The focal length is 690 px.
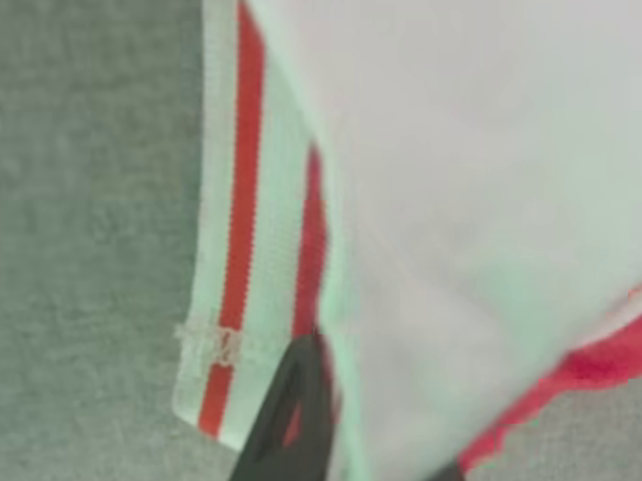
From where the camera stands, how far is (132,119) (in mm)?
106

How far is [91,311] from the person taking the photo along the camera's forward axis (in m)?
0.118

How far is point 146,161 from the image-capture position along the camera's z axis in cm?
10.9

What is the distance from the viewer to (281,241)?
11.4cm

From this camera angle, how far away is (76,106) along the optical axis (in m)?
0.104

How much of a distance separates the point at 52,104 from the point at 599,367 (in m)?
0.106

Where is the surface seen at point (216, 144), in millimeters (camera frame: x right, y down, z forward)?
(-16, -15, 108)

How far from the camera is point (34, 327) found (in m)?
0.117

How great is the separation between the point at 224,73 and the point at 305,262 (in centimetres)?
3.2

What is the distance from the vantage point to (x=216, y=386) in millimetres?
127

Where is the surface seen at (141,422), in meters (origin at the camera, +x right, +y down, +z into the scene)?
(-0.034, 0.035, 0.130)

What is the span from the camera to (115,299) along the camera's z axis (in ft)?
0.386

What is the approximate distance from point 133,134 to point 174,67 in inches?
0.47

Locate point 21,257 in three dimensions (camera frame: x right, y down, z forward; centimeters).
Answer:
(-4.8, 0.3, 11.2)

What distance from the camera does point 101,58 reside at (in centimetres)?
10.2
